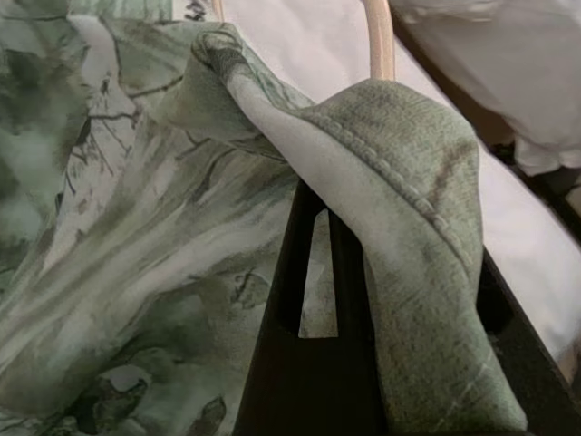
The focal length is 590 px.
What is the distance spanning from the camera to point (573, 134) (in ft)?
3.547

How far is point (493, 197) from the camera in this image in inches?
22.93

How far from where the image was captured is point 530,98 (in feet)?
3.552

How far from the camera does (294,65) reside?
1.721ft

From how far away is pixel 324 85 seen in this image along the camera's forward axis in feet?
1.741

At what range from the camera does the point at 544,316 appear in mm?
554

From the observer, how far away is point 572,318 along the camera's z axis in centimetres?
59.2

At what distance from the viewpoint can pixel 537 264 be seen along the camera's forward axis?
22.19 inches

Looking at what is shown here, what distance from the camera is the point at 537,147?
3.769ft

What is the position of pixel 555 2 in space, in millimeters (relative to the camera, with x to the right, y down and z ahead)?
(448, -365, 963)

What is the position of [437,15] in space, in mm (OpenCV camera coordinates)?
(278, -382, 1086)
